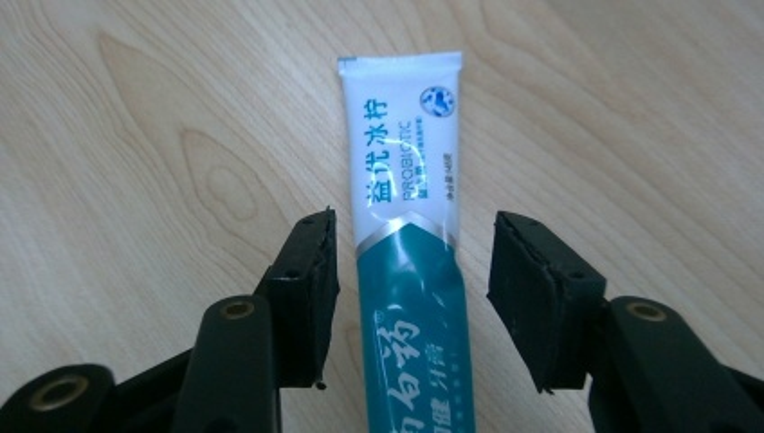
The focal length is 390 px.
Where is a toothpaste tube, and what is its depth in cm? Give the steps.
Location: (402, 89)
Edge pixels: (355, 246), (454, 242)
Size in pixels = √((454 - 355)² + (246 - 242)²) = 99 px
Real size ≈ 3.2 cm
Depth = focal length × real size / size in pixels = 390 × 3.2 / 99 = 12.6 cm
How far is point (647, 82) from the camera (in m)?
0.154
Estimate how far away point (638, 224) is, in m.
0.144
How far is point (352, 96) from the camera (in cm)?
14.2
